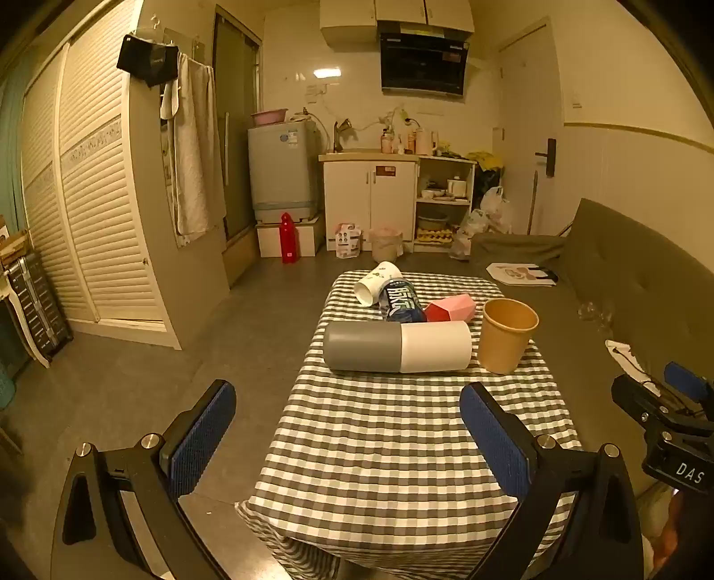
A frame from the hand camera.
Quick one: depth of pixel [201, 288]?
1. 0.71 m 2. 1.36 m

2

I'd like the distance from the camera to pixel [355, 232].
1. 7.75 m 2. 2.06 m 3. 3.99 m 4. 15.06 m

2

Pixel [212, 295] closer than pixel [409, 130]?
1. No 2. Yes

2

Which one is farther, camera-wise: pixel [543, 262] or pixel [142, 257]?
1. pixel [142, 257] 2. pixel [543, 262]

2

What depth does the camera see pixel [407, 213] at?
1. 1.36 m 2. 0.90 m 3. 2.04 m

3

